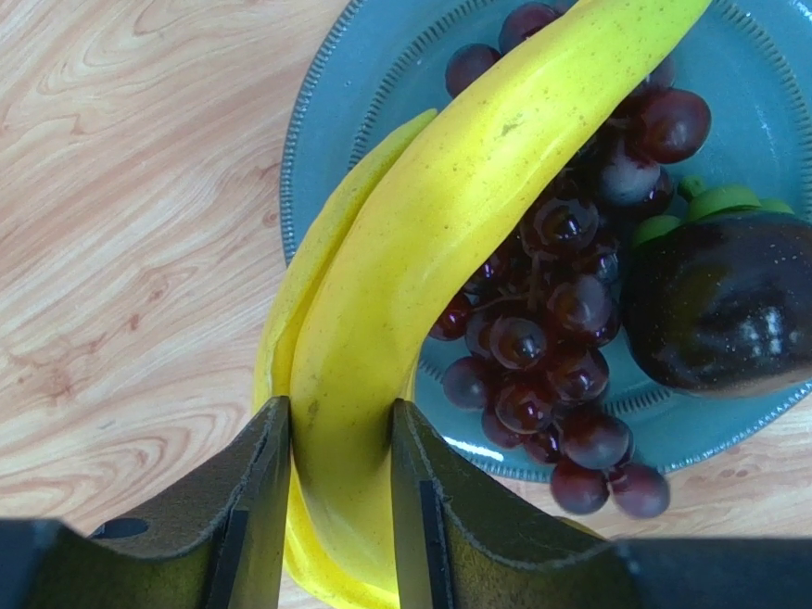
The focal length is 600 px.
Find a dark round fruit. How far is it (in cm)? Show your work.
Position in the image: (578, 483)
Endpoints: (550, 479), (605, 500)
Size in the image = √((605 − 550)² + (500 − 479)²) = 59 px
Actual size ≈ 2.0 cm
Depth = focal length × actual size / size in the image = 600 × 2.0 / 59 = 20.3 cm
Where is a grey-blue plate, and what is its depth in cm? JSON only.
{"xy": [796, 66], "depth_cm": 19.5}
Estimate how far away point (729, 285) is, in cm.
17.2
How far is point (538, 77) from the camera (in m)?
0.120
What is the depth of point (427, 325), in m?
0.129
